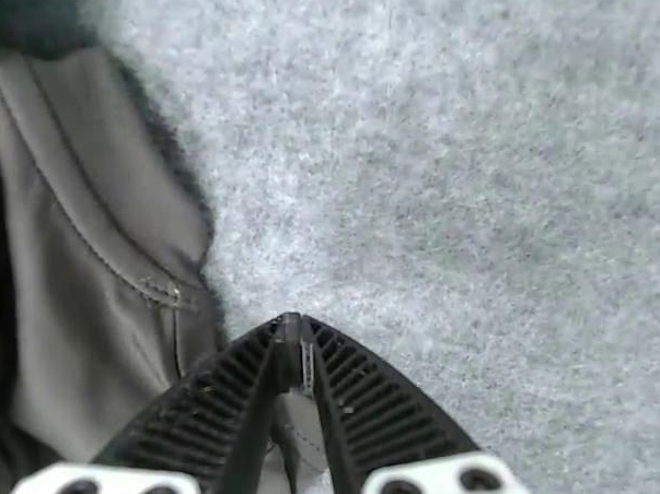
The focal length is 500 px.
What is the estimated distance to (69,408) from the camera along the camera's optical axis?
0.381ft

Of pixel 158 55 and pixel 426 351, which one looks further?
pixel 426 351

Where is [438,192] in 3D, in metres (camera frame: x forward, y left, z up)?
(0.132, -0.029, 0.014)

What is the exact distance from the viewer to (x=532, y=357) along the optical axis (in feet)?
0.496

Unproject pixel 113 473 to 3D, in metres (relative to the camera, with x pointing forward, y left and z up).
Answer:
(0.074, 0.032, -0.034)

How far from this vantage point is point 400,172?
0.130m

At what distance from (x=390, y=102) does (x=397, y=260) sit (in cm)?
4.3

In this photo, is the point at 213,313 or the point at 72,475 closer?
the point at 72,475

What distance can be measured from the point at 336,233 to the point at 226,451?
6.8cm

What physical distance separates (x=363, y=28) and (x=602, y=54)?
5.7 cm

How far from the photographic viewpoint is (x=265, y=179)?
131mm

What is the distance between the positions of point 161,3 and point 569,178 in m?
0.110

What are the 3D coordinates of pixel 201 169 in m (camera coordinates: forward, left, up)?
(0.129, 0.033, 0.020)

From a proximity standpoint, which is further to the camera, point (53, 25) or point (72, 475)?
point (53, 25)

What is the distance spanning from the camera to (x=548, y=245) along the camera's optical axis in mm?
138

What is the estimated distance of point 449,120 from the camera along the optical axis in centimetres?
12.6

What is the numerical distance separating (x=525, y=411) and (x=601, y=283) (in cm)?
4.7

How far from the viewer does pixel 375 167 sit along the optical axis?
0.130 metres

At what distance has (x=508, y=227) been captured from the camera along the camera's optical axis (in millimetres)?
136

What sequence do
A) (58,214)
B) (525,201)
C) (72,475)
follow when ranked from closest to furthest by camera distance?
(72,475)
(58,214)
(525,201)

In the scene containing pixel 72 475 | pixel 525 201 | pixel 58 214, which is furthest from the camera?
pixel 525 201

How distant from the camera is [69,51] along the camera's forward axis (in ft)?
0.392
